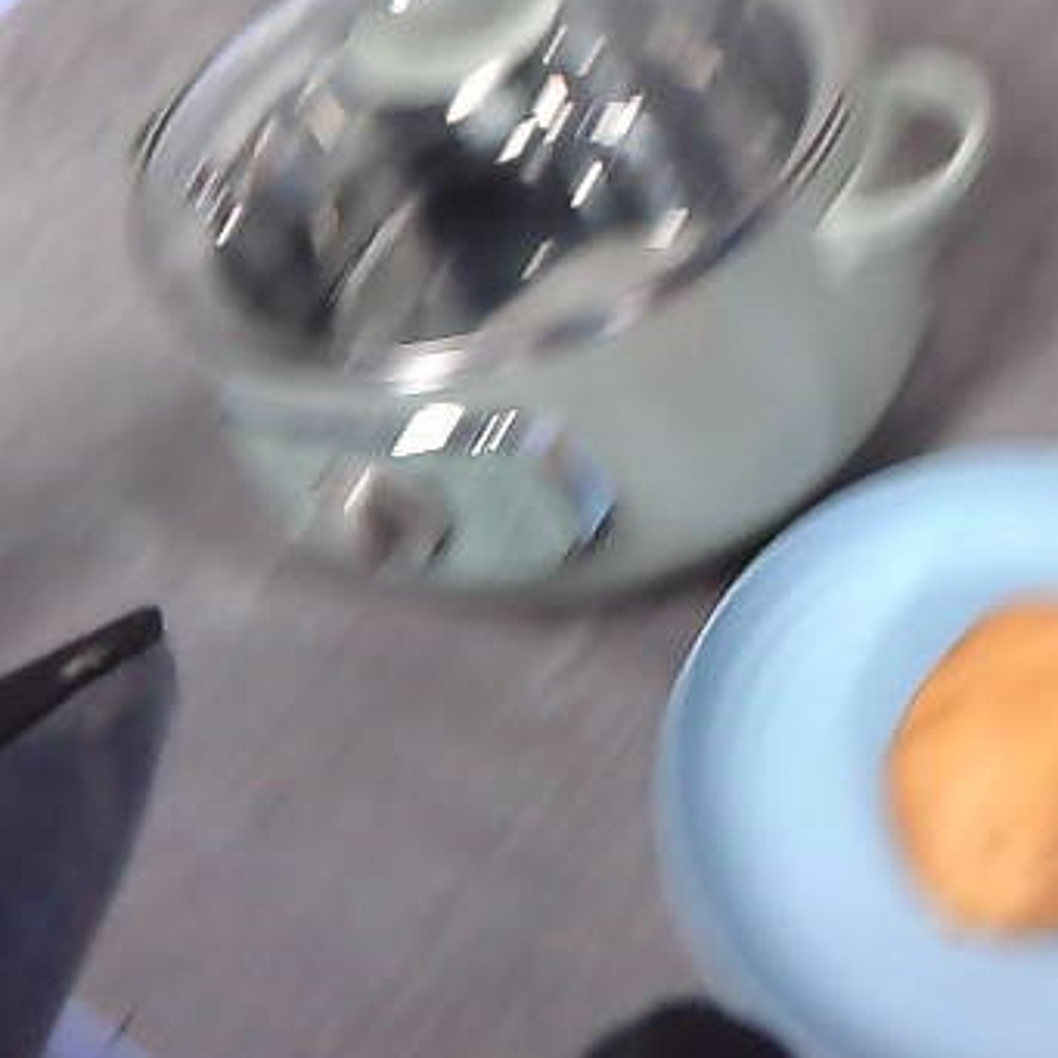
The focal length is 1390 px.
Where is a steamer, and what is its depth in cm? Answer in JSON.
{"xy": [584, 231], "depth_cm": 54.3}
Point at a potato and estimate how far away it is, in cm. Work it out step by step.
Position in the image: (1022, 764)
Opposite edges: (1020, 600), (1020, 932)
Apparent size = 932 - 600 = 332 px
Physical size ~ 8.1 cm
Depth = focal length * physical size / apparent size = 1390 * 8.1 / 332 = 33.9 cm
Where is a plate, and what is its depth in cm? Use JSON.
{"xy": [798, 882], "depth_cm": 38.4}
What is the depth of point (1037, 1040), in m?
0.343
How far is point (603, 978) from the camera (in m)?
0.387
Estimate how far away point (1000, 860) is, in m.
0.335
